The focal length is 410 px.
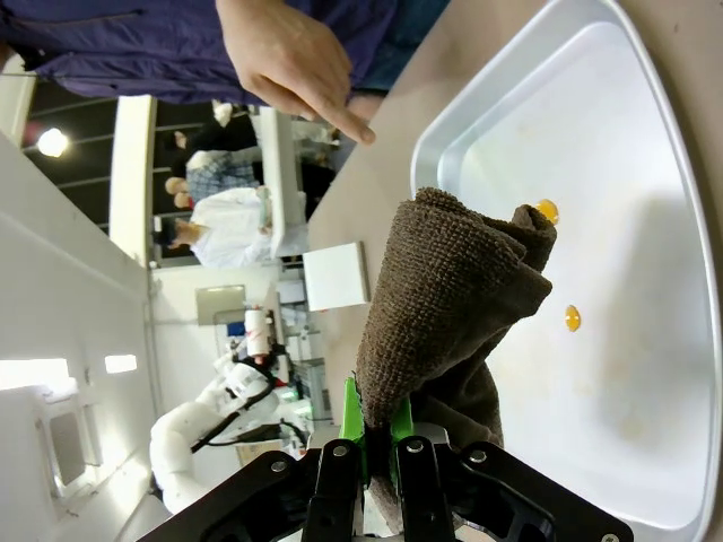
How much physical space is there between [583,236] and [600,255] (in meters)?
0.02

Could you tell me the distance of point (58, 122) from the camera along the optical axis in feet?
14.38

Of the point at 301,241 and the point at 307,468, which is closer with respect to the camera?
the point at 307,468

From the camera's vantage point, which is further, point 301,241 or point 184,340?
point 184,340

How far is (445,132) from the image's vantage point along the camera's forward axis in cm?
37.8

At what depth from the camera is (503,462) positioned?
3.48 inches

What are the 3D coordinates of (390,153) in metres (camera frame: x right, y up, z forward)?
(0.040, 0.170, 0.549)

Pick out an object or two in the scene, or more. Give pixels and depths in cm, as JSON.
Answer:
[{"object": "cloth", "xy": [453, 294], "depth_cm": 10.6}, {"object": "tray", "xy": [644, 385], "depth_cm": 20.1}]

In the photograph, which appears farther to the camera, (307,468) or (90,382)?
(90,382)

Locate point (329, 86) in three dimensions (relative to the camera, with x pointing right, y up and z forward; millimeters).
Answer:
(-26, 153, 306)

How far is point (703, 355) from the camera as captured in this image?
0.526 feet

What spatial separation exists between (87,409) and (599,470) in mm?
3748

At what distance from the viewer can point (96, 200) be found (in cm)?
459.0

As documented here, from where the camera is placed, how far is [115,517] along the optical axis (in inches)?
108.09

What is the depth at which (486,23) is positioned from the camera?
11.97 inches

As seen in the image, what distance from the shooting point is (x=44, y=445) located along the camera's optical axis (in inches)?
78.96

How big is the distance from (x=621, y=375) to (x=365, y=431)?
0.649 ft

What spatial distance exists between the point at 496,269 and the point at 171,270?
5613 millimetres
